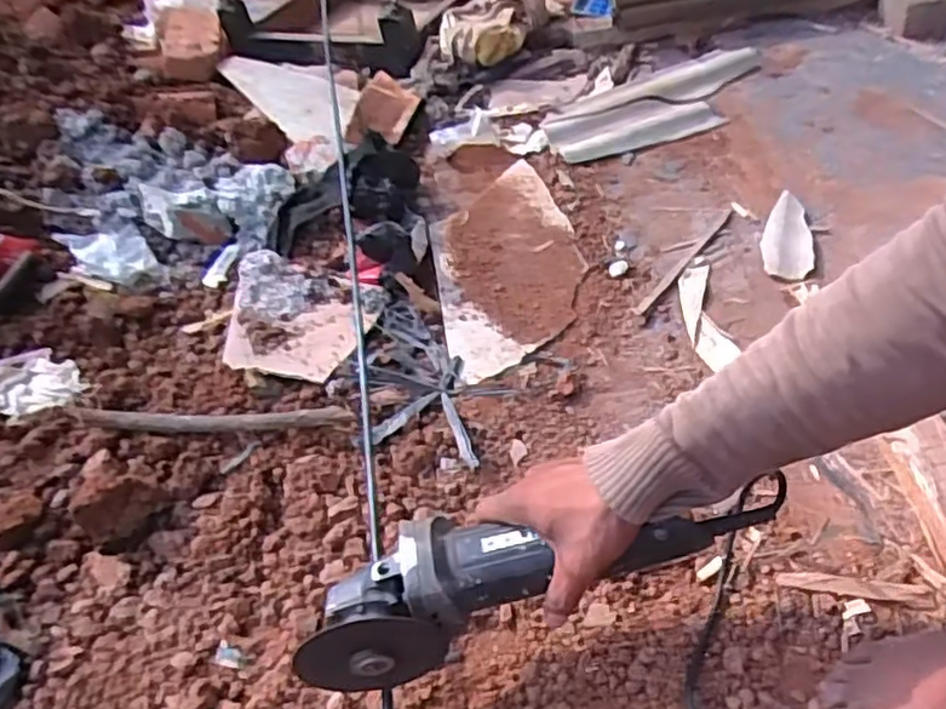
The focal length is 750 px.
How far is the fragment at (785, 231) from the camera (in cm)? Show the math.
Edge pixels: (782, 192), (798, 282)
Physical span ≈ 11.5 cm
Apparent span = sqrt((798 - 782)^2 + (282 - 192)^2) = 91 px
Distance from the camera = focal length * physical span / apparent span = 750 * 11.5 / 91 = 94.8 cm
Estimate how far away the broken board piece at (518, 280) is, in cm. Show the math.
Edge pixels: (471, 146), (506, 372)
Physical span ≈ 28.8 cm
Apparent span = sqrt((506 - 471)^2 + (372 - 146)^2) = 229 px
Distance from the camera = focal length * physical span / apparent span = 750 * 28.8 / 229 = 94.3 cm
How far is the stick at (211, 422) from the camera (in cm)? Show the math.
Edge pixels: (81, 422), (356, 421)
Physical span ≈ 27.5 cm
Apparent span = sqrt((356 - 81)^2 + (422 - 421)^2) = 275 px
Distance from the camera = focal length * physical span / apparent span = 750 * 27.5 / 275 = 75.0 cm
